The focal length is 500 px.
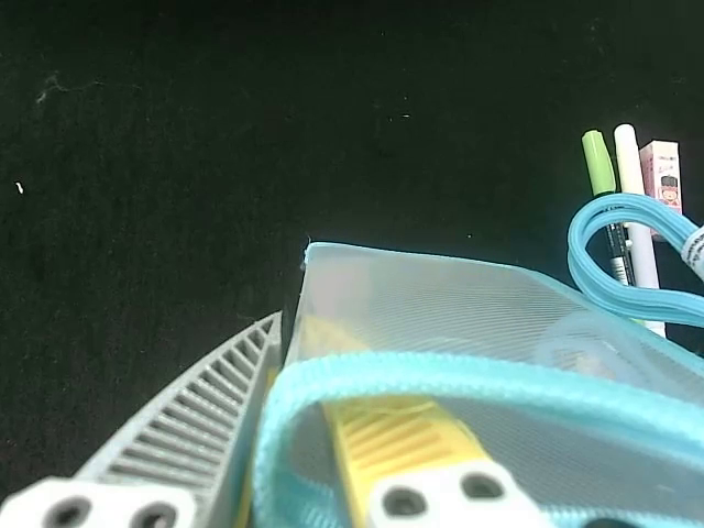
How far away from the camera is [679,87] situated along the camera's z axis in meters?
0.236

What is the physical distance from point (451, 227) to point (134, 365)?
0.502 ft

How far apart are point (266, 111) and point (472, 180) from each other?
0.332 feet

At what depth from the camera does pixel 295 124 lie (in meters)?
0.233

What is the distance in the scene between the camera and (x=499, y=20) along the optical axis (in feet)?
0.789

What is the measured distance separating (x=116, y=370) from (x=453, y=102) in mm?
194

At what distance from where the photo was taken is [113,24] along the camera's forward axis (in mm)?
239

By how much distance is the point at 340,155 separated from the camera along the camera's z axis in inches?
9.08

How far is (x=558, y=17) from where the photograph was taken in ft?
0.793

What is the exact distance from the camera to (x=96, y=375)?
0.709 feet

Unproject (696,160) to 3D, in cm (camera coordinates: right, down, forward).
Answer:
(16.0, -4.8, 23.0)

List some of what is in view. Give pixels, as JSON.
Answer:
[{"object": "pouch", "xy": [462, 319]}]

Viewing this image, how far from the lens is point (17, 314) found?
0.717 ft

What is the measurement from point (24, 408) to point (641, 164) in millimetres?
294

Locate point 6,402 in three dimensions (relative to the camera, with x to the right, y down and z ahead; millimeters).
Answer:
(-148, 59, 212)
